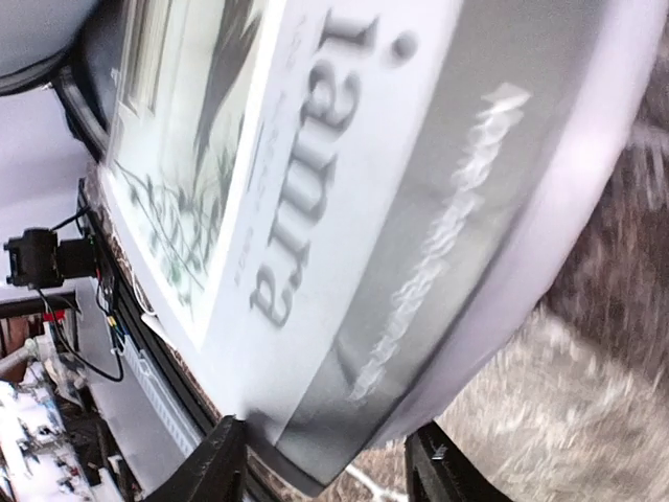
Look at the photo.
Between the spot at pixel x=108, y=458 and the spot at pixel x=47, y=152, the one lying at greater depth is the spot at pixel x=108, y=458.
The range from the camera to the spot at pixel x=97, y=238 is 47.7 cm.
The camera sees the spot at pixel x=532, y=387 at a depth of 12.9 cm.
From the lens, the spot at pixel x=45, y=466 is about 236.6 cm away.
